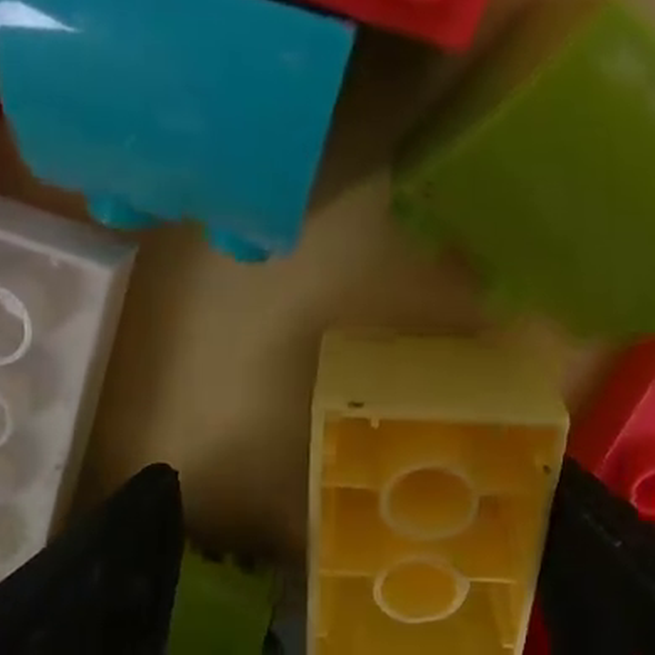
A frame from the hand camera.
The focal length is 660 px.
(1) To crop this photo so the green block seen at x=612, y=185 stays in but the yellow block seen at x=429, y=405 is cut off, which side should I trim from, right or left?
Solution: left
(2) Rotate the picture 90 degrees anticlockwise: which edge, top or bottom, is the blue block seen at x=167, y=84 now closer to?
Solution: bottom
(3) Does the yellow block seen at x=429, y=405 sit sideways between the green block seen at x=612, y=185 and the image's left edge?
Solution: yes
